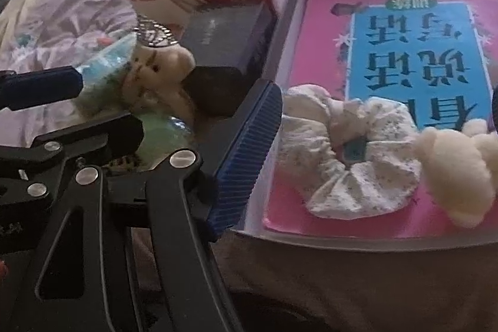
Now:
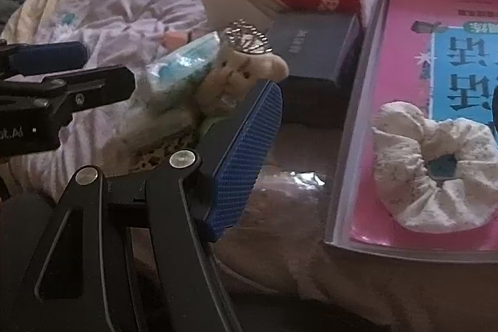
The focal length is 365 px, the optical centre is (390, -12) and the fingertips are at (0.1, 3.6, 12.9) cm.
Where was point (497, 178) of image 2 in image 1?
[411, 159]
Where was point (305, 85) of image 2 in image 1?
[217, 75]
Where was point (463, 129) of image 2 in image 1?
[371, 108]
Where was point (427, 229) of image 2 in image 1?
[335, 215]
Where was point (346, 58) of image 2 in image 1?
[256, 45]
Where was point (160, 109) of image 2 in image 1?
[92, 109]
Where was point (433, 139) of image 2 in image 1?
[340, 120]
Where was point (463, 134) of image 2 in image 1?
[372, 113]
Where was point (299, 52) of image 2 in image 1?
[210, 43]
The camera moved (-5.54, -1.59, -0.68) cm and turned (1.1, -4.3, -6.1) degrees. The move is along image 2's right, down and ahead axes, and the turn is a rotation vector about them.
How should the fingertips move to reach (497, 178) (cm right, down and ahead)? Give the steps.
Match in image 1: (411, 159)
Lens distortion: too large to triangulate
Depth ≈ 21.7 cm
Right of the camera ≈ 7.3 cm
Down from the camera ≈ 12.9 cm
From the fingertips = (right, down, depth) - fingertips = (7.3, 12.9, 21.7) - (0.1, 3.6, 12.9) = (7.2, 9.3, 8.8) cm
Between the fingers? no
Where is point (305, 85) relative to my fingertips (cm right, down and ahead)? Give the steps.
Match in image 1: (217, 75)
Lens distortion: too large to triangulate
Depth ≈ 26.0 cm
Right of the camera ≈ -6.3 cm
Down from the camera ≈ 7.2 cm
From the fingertips = (right, down, depth) - fingertips = (-6.3, 7.2, 26.0) - (0.1, 3.6, 12.9) = (-6.4, 3.6, 13.1) cm
Between the fingers? no
